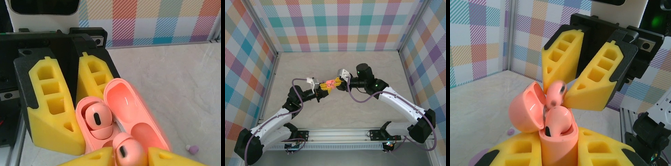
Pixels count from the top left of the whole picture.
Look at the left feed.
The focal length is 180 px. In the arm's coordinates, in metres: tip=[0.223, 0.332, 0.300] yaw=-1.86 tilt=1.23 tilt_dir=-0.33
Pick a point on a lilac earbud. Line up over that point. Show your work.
Lilac earbud: pixel (193, 149)
Going straight down, the gripper lands at: (130, 156)
Gap right in the image: about 0.168 m
Gap up in the image: about 0.139 m
Image right, in the arm's axes = (cos(yaw), sin(yaw)) = (cos(-1.86), sin(-1.86)) = (-0.285, -0.958)
Image up, in the arm's axes = (-sin(yaw), cos(yaw)) = (0.958, -0.285)
Move = gap right * image right + gap up * image up = 0.168 * (-0.285, -0.958) + 0.139 * (0.958, -0.285) = (0.085, -0.201) m
New position = tip + move = (0.223, 0.332) + (0.085, -0.201) = (0.308, 0.131) m
Length of the move = sqrt(0.085^2 + (-0.201)^2) = 0.218 m
Lined up before the move (within 0.02 m)? 0.218 >= 0.02, so no
